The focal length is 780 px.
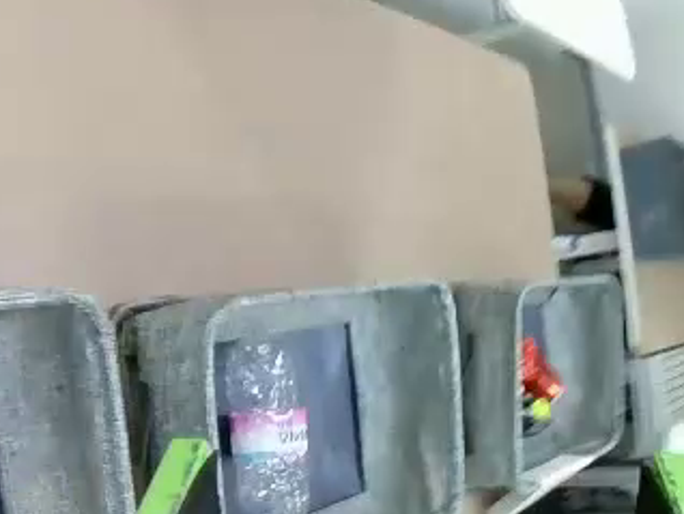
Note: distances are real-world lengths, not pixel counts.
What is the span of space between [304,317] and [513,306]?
0.233 metres

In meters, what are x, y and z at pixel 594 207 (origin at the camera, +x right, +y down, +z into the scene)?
(0.912, -0.182, 2.720)

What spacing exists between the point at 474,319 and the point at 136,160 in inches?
15.48

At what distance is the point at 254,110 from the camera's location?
66.7cm

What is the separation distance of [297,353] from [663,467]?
1.773 feet

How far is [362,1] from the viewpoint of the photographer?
81.1 cm

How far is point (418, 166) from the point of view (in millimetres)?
845

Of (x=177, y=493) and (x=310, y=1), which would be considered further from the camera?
(x=310, y=1)

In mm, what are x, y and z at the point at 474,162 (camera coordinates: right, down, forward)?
(161, -116, 940)

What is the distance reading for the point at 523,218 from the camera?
101.9 cm

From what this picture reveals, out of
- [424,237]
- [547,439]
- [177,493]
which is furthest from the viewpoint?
[547,439]

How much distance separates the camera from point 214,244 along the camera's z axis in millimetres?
610

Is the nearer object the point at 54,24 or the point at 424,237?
the point at 54,24

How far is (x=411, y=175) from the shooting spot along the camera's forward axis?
83.4 centimetres

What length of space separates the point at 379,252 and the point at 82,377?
0.404 meters

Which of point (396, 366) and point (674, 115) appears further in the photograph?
point (674, 115)

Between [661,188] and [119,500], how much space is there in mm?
1872

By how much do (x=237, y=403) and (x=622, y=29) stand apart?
1266 millimetres

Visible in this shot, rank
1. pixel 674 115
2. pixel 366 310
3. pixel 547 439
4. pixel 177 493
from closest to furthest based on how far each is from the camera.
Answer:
1. pixel 177 493
2. pixel 366 310
3. pixel 547 439
4. pixel 674 115

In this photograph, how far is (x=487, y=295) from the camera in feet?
2.581

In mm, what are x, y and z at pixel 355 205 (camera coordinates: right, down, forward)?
(13, -50, 753)

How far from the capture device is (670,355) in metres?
2.123

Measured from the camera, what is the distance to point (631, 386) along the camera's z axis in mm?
2015
